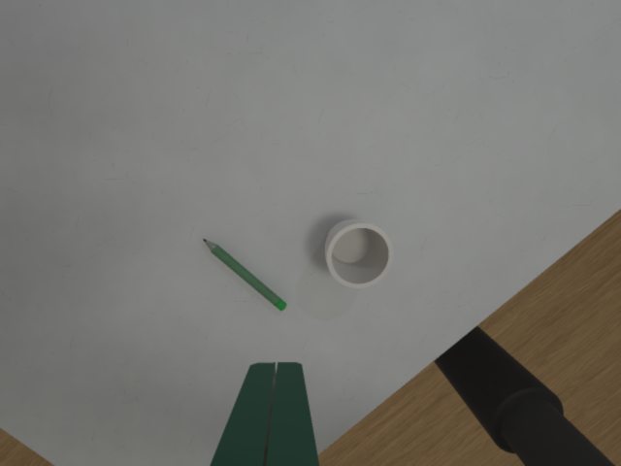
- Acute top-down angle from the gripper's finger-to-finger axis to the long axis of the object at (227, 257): 45°
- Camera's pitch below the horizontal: 75°
